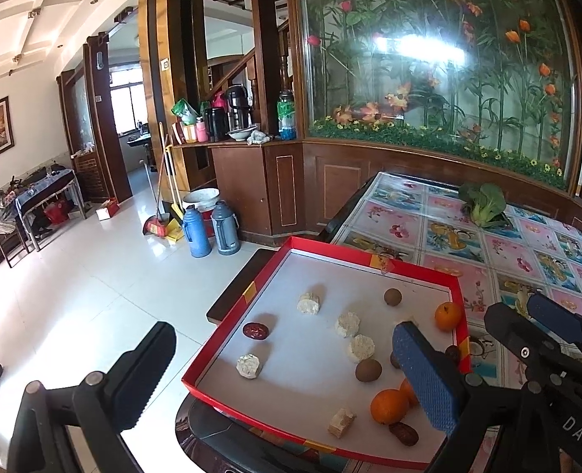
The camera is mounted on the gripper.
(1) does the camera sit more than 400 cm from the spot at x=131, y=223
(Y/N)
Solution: N
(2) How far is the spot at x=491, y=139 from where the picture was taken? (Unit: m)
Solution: About 1.036 m
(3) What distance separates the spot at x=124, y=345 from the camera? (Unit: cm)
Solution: About 105.6 cm
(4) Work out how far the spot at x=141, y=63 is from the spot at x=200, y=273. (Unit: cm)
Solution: About 185.6 cm
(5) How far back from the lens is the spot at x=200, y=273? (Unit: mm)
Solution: About 1579 mm
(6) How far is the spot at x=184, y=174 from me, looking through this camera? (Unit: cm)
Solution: About 191.0 cm
